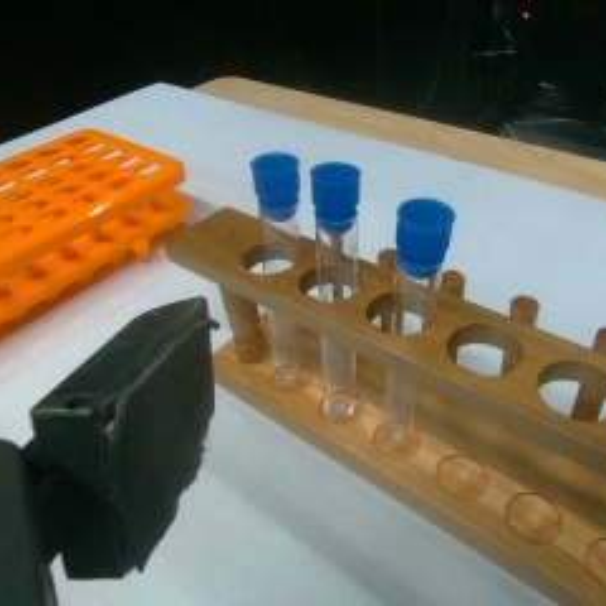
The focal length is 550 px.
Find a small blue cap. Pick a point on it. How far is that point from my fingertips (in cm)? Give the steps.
Where the fingertips would meet: at (408, 334), depth: about 11.2 cm
Small blue cap: at (273, 167), depth: about 18.2 cm
Ahead = object depth - fingertip depth = 18.2 - 11.2 = 7.0 cm
Right of the fingertips: about -3.9 cm
Down from the fingertips: about -5.1 cm
Straight-line distance = sqrt(ahead^2 + right^2 + down^2) = sqrt(7.0^2 + (-3.9)^2 + (-5.1)^2) = 9.5 cm
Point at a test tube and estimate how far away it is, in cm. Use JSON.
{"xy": [427, 215], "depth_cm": 15.3}
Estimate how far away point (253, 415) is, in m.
0.26
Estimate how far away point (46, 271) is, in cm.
32.4
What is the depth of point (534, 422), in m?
0.15
